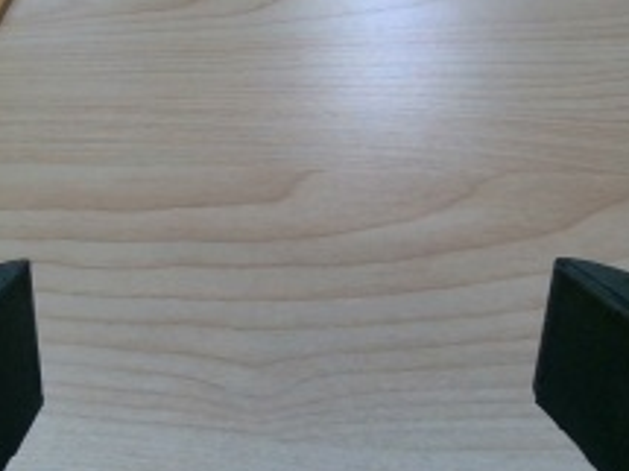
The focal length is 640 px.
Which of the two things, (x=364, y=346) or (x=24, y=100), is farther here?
(x=24, y=100)

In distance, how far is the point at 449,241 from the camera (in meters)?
0.181

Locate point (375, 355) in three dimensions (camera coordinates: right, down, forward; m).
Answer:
(0.015, 0.030, 0.159)

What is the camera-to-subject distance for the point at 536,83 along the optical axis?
222 millimetres

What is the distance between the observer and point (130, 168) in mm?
197

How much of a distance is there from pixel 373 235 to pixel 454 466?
66mm

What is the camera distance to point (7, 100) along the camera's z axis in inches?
8.55

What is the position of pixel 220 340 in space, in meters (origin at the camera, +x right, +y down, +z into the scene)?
(-0.024, 0.027, 0.160)

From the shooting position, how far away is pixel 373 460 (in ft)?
0.466

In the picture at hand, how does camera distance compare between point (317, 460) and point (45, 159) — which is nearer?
point (317, 460)

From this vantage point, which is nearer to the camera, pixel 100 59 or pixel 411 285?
pixel 411 285

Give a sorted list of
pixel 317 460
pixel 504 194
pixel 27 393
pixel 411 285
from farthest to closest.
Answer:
pixel 504 194, pixel 411 285, pixel 317 460, pixel 27 393

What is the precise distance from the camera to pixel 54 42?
0.239 meters

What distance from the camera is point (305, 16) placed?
0.810 ft

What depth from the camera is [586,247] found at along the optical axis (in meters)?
0.180

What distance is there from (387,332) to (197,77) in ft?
0.388

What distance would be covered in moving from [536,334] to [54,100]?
0.563 feet

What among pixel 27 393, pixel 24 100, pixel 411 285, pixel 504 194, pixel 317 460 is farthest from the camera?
pixel 24 100

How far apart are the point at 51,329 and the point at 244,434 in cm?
5.9

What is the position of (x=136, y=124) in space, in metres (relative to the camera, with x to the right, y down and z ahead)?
(-0.060, -0.037, 0.210)

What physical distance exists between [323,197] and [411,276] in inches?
1.42

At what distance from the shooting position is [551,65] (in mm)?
228

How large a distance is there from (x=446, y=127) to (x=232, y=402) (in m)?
0.112
